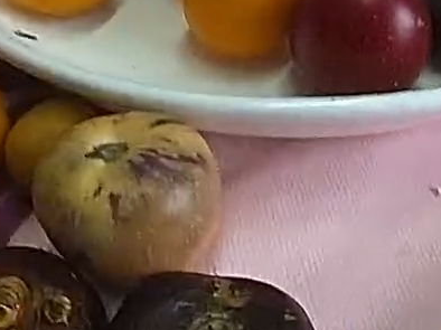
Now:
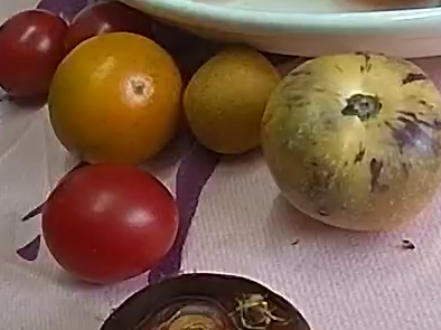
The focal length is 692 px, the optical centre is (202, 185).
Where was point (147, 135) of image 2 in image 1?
out of view
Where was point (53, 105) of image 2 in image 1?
out of view
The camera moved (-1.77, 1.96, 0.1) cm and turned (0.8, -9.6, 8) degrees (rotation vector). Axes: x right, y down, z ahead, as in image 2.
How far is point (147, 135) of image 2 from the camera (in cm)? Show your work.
Same point in image 1: out of view, so can't triangulate
Depth by eye: about 18.1 cm
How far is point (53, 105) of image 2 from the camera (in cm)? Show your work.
Same point in image 1: out of view, so can't triangulate
Depth by eye: about 18.4 cm
